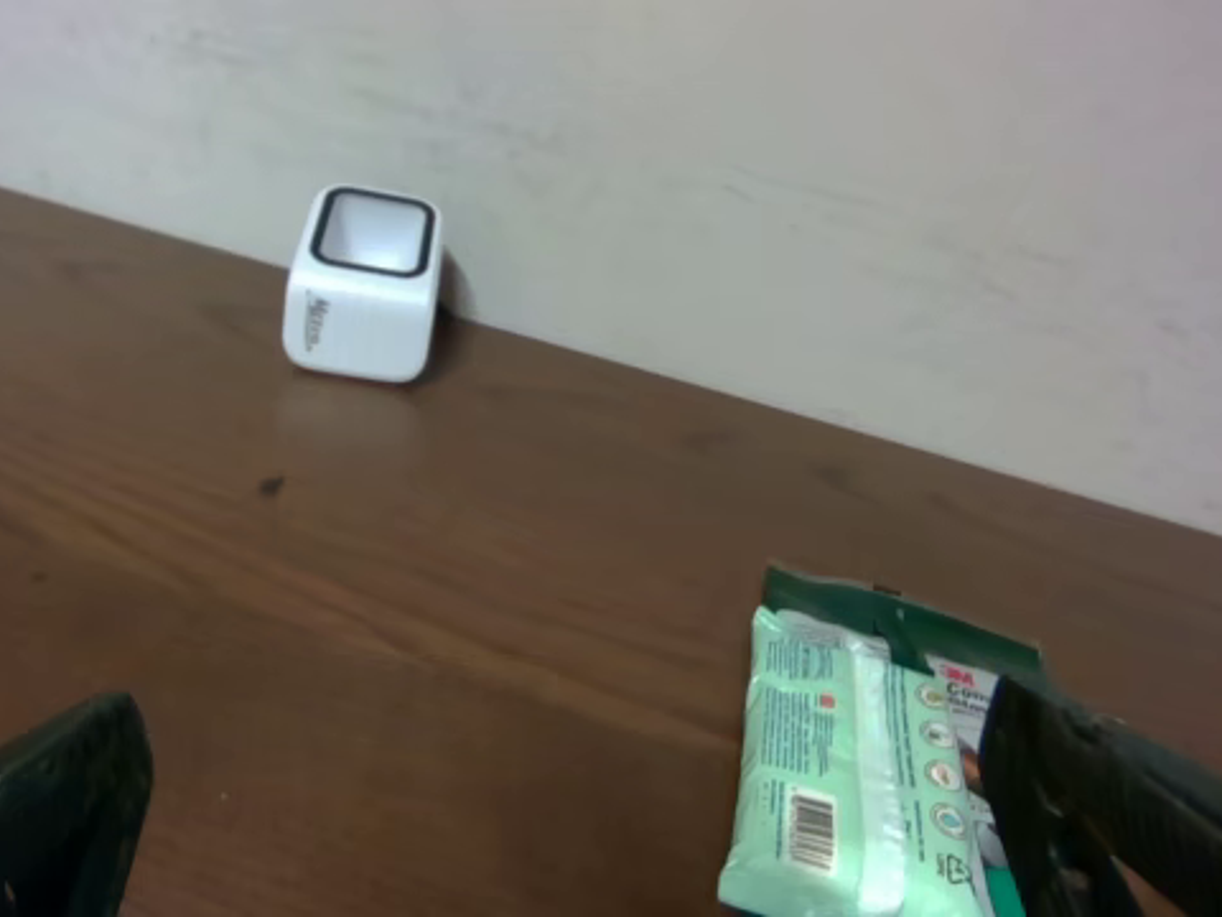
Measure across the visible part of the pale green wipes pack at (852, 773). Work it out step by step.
True size ≈ 7.7 cm
Endpoints: (741, 759), (966, 789)
Size in the image = sqrt((966 - 741)^2 + (789 - 759)^2) = 227 px
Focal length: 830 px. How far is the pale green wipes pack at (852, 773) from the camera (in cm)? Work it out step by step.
Depth = focal length * true size / size in the image = 830 * 7.7 / 227 = 28.2 cm
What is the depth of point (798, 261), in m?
0.56
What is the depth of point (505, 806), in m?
0.28
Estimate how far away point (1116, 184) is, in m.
0.50
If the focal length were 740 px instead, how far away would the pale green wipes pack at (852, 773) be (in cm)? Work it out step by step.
Depth = focal length * true size / size in the image = 740 * 7.7 / 227 = 25.1 cm
